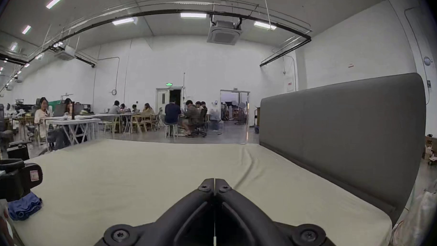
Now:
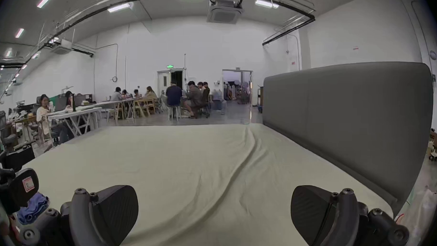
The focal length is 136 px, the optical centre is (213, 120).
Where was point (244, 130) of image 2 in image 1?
[241, 149]
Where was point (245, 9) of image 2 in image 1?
[244, 30]
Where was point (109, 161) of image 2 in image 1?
[106, 172]
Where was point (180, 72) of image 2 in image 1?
[179, 90]
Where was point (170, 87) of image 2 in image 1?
[168, 104]
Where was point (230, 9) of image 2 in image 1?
[229, 30]
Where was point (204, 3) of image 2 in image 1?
[205, 24]
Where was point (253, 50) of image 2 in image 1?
[250, 72]
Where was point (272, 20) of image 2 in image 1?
[270, 42]
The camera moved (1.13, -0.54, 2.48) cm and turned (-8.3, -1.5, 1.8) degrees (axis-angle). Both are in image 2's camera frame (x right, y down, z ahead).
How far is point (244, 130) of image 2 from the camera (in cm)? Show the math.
Same point in image 1: (241, 149)
Lens distortion: small
With the camera's turn undone = (241, 149) rotated by (8.3, 1.5, -1.8) degrees = (245, 128)
Parallax in y = 128 − 130 = -2 px, too small to triangulate
Depth by eye ≈ 122.8 cm
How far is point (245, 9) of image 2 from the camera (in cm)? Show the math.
Same point in image 1: (244, 30)
Lens distortion: too large to triangulate
Depth by eye ≈ 543.2 cm
